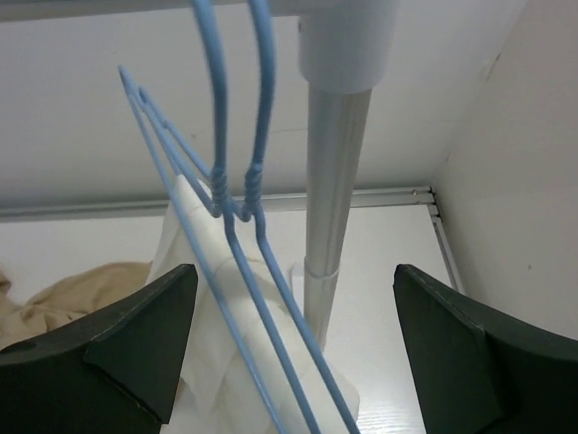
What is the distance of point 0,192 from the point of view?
2.432 ft

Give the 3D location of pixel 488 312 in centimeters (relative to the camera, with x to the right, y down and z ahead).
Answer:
(4.9, 2.3, 9.3)

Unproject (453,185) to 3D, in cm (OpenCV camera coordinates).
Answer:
(31.0, -5.9, 72.6)

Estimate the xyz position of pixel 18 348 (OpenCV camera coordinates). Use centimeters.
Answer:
(-5.0, 2.4, 7.4)

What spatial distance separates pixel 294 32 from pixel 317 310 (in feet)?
1.280

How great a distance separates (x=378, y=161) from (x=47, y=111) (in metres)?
0.561

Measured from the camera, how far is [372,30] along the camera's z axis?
94mm

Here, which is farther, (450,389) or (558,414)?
(450,389)

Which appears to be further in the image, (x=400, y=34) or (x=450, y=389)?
(x=400, y=34)

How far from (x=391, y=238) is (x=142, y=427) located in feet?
2.239

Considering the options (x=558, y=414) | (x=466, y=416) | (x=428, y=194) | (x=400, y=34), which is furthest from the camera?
(x=428, y=194)

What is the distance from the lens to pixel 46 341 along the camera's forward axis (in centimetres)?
7.7

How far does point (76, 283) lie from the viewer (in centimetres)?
65.5

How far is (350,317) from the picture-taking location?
65.7cm

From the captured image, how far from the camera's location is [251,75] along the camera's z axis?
0.569 metres

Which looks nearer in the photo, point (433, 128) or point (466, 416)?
point (466, 416)

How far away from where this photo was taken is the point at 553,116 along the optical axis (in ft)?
1.531

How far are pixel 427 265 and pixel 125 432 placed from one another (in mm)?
691

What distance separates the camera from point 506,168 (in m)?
0.567

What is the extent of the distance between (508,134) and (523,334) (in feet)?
1.859

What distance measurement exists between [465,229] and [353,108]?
26.09 inches

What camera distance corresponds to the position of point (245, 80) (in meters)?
0.575

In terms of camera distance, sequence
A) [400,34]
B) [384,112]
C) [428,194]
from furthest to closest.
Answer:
1. [428,194]
2. [384,112]
3. [400,34]
